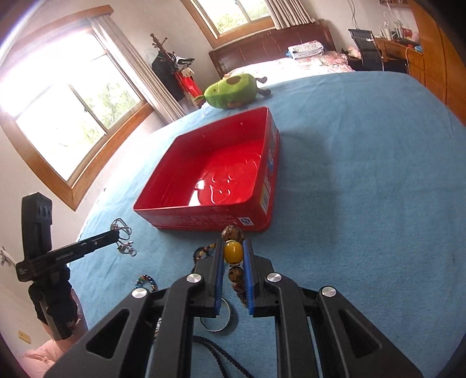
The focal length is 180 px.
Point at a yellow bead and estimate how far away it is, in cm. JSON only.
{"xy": [233, 249], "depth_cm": 10.6}
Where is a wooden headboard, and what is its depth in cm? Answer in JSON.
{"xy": [258, 51], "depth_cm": 189.3}
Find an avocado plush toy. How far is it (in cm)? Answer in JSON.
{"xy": [236, 91], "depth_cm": 48.5}
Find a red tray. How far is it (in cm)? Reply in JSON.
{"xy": [215, 177], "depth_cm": 35.8}
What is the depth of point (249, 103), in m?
0.518
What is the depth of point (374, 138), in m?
0.231
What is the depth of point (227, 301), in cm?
19.8
